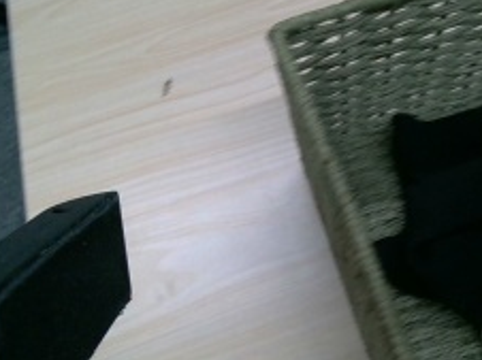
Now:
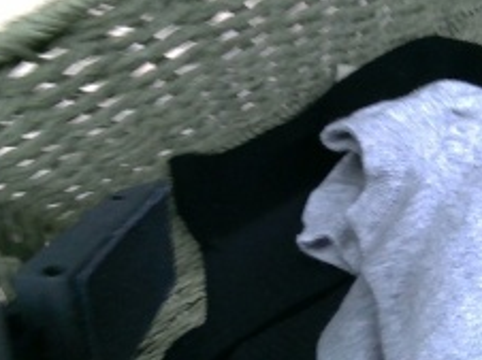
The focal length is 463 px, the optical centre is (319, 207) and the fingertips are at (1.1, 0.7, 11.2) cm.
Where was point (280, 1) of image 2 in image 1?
out of view
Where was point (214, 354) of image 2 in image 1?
[418, 242]
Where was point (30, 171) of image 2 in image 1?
[333, 89]
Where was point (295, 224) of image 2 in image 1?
out of view
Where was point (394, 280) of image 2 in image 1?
out of view
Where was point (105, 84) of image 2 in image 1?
[405, 39]
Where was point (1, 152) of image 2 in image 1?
[333, 68]
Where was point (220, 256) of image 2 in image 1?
[419, 188]
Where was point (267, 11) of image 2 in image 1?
out of view
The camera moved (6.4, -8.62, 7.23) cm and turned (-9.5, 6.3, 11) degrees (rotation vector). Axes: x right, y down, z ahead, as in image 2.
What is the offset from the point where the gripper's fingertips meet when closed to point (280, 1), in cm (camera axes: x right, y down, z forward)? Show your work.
Match in image 1: out of view, so can't triangulate
Estimated depth: about 14.9 cm
Right of the camera = (x - centre x) * depth / focal length = (280 - 319) * 14.9 / 463 = -1.3 cm
Down from the camera = (y - centre y) * depth / focal length = (1 - 207) * 14.9 / 463 = -6.6 cm
Offset = (right, down, depth) - fingertips = (-1.3, -6.6, 14.9) - (1.1, 0.7, 11.2) = (-2.4, -7.3, 3.7) cm
Between the fingers? no
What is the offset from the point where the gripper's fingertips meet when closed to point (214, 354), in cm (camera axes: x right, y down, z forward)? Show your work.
Match in image 1: (418, 242)
Lens distortion: small
Without the rotation = (418, 242) rotated by (9.5, -6.3, -11) degrees = (364, 151)
Shift in y = 151 - 354 = -203 px
Pixels from centre = 151 - 207 = -56 px
Depth = (focal length * move down - pixels from centre * move ahead) / shift = (463 * (-8.62) - (-56) * 7.23) / (-203) = (-3991.06 - (-404.88)) / (-203) = -3586.18 / (-203) = 17.7 cm
Right of the camera = (x - centre x) * depth / focal length = (214 - 319) * 17.7 / 463 = -4.0 cm
Down from the camera = (y - centre y) * depth / focal length = (354 - 207) * 17.7 / 463 = 5.6 cm
Offset = (right, down, depth) - fingertips = (-4.0, 5.6, 17.7) - (1.1, 0.7, 11.2) = (-5.1, 4.9, 6.5) cm
Between the fingers? no
